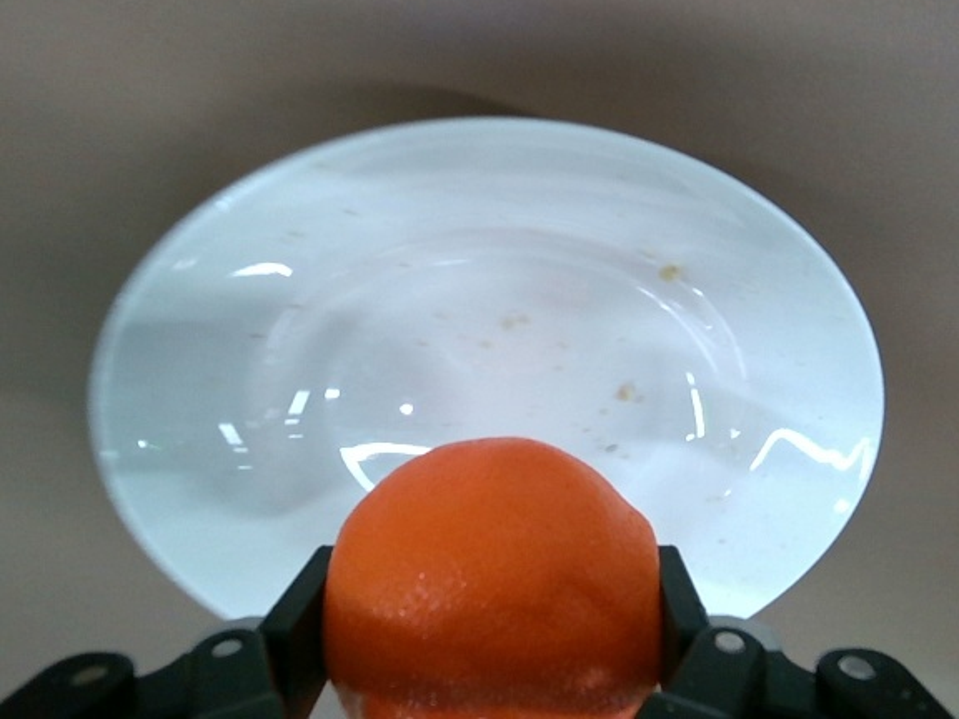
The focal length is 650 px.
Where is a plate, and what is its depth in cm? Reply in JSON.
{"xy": [501, 270], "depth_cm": 18.2}
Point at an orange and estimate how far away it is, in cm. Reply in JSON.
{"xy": [491, 571], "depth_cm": 11.6}
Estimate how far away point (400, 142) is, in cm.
13.8
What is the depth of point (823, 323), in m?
0.179
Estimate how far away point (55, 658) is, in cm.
28.6
